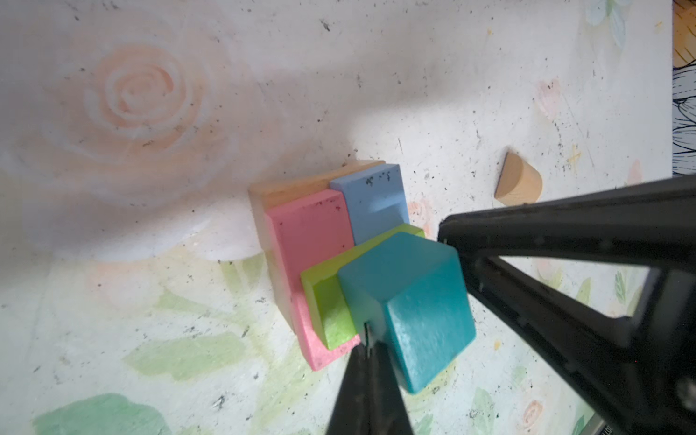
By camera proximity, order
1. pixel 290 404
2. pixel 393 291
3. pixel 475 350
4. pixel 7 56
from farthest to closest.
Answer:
pixel 475 350 → pixel 290 404 → pixel 7 56 → pixel 393 291

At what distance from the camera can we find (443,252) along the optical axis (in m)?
0.10

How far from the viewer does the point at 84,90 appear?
11.9 cm

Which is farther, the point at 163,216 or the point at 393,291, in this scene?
the point at 163,216

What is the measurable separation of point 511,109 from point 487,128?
3.1 cm

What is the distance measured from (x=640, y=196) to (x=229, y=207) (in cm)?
14.9

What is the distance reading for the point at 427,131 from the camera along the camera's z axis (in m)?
0.19

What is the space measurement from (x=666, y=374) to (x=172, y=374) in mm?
171

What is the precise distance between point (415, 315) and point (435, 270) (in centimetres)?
1.3

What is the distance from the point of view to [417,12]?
176mm

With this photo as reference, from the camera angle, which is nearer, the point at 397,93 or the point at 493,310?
the point at 493,310

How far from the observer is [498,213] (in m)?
0.10

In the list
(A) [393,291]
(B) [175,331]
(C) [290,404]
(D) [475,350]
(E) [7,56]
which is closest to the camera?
(A) [393,291]

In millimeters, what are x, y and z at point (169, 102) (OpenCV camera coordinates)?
(-72, -45, 131)

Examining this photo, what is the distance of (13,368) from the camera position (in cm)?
12.5

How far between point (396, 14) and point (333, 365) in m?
0.19

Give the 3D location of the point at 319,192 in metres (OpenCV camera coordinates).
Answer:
(-0.011, -0.010, 0.130)

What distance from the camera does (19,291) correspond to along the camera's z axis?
122 millimetres

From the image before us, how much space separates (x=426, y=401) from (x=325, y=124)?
0.19 metres

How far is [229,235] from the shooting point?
15.0 cm

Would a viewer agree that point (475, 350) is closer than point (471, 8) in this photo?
No

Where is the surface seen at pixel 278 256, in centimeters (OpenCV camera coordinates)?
(-2.5, 1.3, 12.2)

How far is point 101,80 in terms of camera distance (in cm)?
12.0
